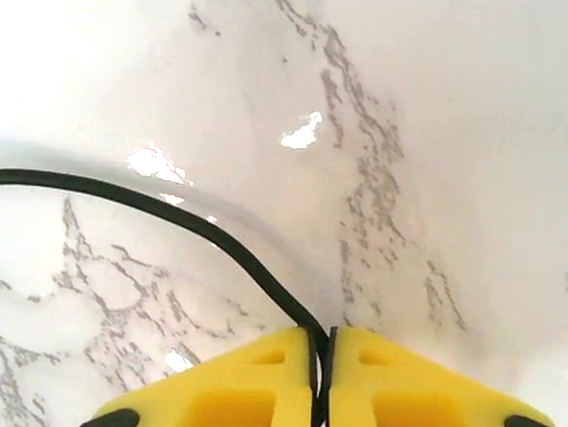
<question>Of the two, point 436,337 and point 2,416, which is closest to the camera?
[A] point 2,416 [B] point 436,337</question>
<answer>[B]</answer>
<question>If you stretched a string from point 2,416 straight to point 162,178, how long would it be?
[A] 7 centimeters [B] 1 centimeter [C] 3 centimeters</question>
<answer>[A]</answer>
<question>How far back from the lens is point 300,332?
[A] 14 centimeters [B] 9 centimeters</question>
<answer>[B]</answer>
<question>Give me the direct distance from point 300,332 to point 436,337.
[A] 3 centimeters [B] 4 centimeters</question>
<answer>[A]</answer>
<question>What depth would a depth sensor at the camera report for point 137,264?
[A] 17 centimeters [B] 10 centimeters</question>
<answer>[B]</answer>
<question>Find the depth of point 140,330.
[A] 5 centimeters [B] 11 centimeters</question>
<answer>[B]</answer>
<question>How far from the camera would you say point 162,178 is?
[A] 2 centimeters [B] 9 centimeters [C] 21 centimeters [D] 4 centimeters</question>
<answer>[B]</answer>
